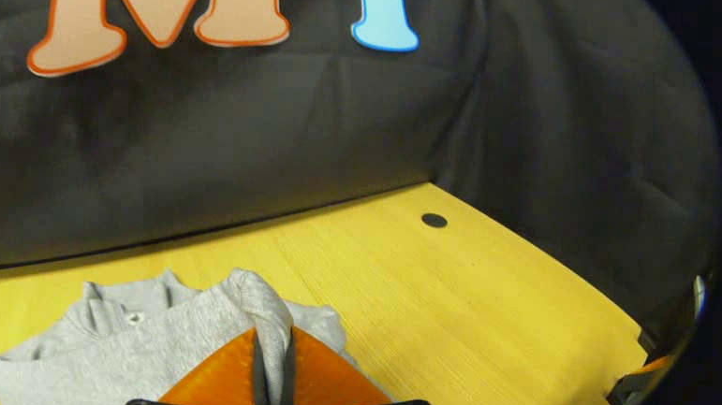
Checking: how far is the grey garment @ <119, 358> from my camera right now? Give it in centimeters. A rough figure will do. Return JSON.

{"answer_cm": 18}

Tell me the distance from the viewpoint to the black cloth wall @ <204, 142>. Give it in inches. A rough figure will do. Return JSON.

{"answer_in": 14}

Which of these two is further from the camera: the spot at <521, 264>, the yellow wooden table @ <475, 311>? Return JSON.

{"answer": "spot at <521, 264>"}

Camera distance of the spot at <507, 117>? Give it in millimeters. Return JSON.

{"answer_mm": 616}

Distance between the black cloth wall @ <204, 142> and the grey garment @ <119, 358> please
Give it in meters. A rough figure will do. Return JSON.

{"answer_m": 0.32}

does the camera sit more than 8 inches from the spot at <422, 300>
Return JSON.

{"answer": true}

